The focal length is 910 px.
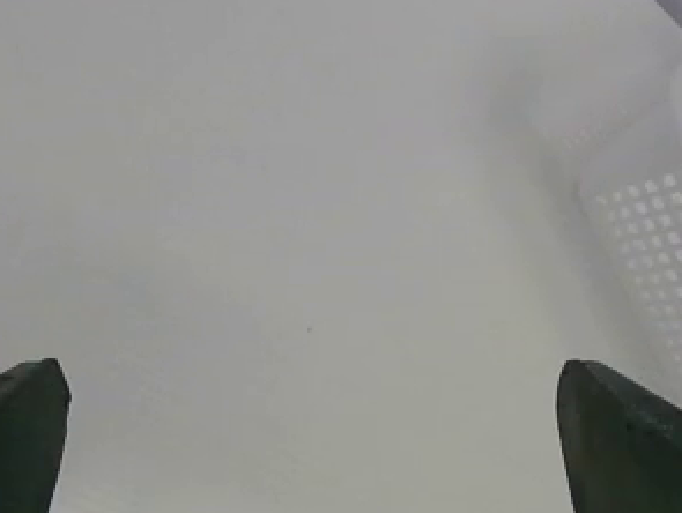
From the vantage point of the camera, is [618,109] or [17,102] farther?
[618,109]

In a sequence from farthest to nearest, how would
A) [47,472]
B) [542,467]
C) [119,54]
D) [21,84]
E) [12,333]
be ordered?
[542,467] > [119,54] > [21,84] > [12,333] > [47,472]

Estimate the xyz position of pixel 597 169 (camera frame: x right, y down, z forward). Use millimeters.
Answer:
(147, -50, 520)

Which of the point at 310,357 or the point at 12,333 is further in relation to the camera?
the point at 310,357

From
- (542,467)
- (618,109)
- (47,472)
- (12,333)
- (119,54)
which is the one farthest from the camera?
(618,109)

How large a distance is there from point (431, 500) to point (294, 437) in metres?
0.081

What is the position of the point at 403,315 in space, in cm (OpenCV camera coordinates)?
(3.0, 2.9, 44.2)

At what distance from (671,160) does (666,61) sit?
20.9 centimetres

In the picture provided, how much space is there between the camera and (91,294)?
1.149 ft

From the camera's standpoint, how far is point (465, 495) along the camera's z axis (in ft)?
1.432

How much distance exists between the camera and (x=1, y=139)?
344mm

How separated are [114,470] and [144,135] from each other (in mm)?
138

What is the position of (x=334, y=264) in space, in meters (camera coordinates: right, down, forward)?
(-0.003, 0.004, 0.424)

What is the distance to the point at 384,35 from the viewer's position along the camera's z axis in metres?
0.481

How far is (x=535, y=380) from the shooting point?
1.594 feet

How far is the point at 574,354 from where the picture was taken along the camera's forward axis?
51.0cm

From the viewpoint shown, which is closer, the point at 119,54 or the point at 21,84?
the point at 21,84

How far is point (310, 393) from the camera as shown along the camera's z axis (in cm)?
39.8

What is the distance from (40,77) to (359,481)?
218 millimetres

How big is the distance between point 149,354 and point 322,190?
122 mm

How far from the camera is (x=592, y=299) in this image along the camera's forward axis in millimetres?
532

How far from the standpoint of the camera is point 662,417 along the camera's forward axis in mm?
111

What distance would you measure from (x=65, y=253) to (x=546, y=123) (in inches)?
12.32
